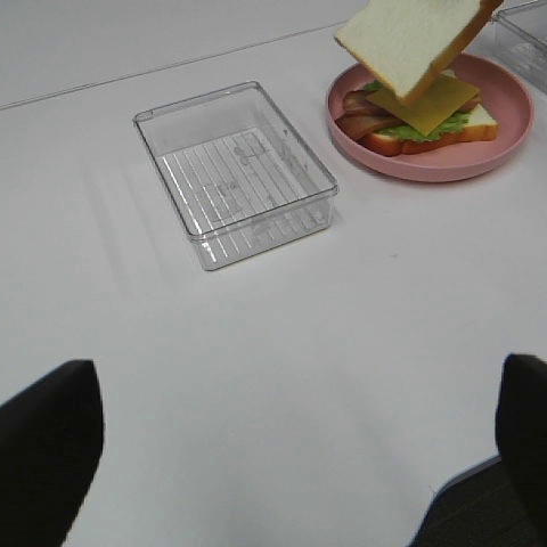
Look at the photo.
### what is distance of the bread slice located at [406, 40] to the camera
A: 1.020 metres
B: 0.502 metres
B: 0.502 metres

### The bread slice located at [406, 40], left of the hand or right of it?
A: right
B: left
A: right

